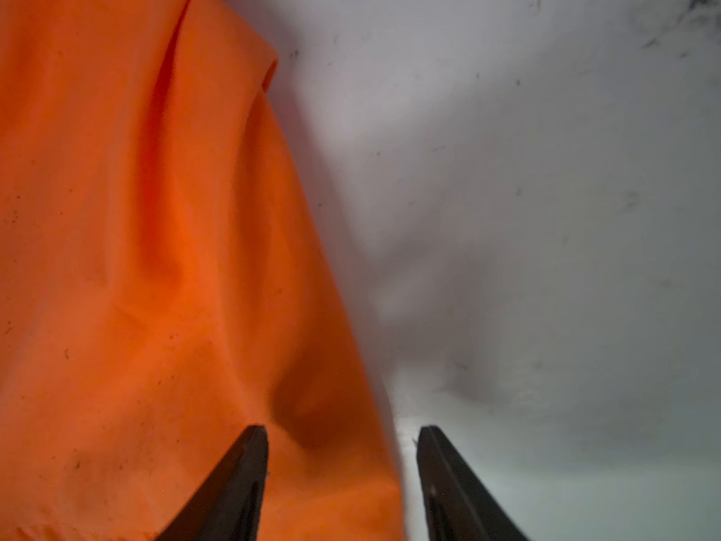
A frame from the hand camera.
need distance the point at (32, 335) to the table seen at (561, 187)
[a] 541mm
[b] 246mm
[b] 246mm

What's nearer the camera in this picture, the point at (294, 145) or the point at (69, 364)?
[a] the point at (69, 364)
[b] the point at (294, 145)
[b] the point at (294, 145)

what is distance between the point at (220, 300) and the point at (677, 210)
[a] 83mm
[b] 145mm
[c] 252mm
[b] 145mm

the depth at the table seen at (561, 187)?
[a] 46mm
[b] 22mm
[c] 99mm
[c] 99mm

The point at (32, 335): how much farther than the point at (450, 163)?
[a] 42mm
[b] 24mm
[a] 42mm

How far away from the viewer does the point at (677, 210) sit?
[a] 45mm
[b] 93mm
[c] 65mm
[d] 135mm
[b] 93mm

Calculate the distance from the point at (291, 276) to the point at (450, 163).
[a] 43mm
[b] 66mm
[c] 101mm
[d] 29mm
[b] 66mm

